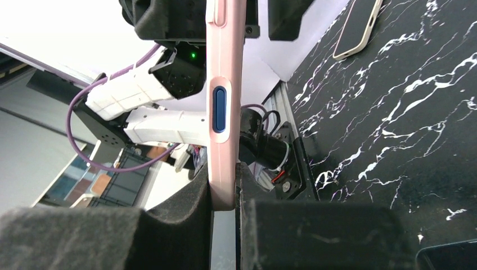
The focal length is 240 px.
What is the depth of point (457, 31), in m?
0.275
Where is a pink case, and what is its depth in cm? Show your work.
Pixel: (227, 76)
Edges: (207, 105), (240, 105)
Apparent span = 240 - 207 = 33 px
Physical span ≈ 1.3 cm
Distance from the camera = focal length · physical span / apparent span = 240 · 1.3 / 33 = 9.5 cm
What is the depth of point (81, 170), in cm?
272.8
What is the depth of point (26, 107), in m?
2.744
